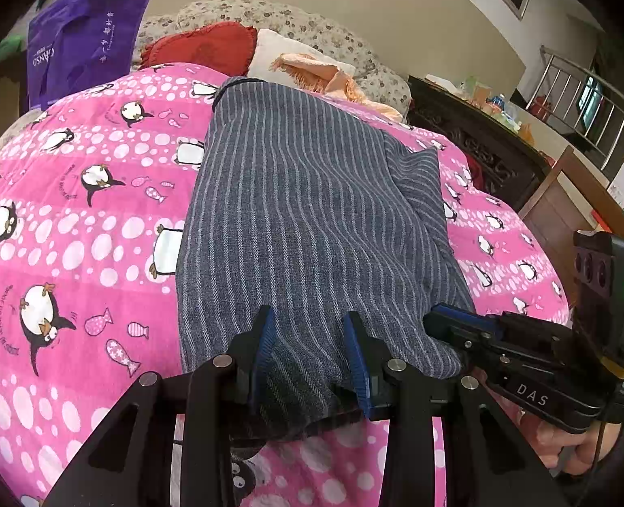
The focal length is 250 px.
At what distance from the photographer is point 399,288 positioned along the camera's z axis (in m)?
0.143

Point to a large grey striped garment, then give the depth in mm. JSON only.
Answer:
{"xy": [311, 220], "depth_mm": 147}

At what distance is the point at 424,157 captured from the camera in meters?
0.219

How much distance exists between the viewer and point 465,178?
53.8 cm

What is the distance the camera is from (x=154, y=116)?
237 millimetres

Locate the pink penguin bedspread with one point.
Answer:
[88, 237]

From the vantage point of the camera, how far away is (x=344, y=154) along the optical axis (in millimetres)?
212

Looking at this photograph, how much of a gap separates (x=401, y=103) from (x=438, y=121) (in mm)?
229

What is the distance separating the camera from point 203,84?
0.283m

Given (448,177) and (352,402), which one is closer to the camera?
(352,402)

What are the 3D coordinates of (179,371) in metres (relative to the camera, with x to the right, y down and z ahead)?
(-0.067, 0.060, 0.104)

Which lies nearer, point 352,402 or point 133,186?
point 352,402

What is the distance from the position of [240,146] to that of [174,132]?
12.9 cm

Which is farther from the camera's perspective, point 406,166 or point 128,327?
point 406,166

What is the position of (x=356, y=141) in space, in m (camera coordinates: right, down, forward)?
(0.043, -0.108, 0.222)

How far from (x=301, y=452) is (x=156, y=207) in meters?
0.198

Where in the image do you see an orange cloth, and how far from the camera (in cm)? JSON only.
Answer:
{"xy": [315, 71], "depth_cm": 63.6}

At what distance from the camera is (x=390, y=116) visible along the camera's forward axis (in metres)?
0.719

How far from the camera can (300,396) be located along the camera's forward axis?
92 mm

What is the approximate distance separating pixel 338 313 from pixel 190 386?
0.079 m
